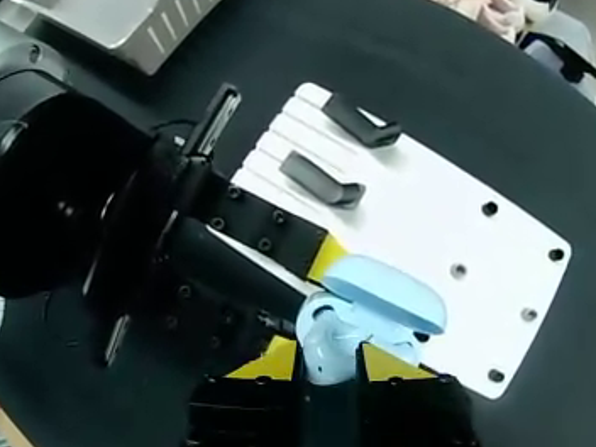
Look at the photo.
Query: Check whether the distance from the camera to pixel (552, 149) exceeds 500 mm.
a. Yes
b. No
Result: b
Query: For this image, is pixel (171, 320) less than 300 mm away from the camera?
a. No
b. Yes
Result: b
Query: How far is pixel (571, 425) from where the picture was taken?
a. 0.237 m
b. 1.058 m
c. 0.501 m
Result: a
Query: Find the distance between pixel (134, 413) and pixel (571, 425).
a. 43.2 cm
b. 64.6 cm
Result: a
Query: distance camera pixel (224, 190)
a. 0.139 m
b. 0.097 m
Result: a
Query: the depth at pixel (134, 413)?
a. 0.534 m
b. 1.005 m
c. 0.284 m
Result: c
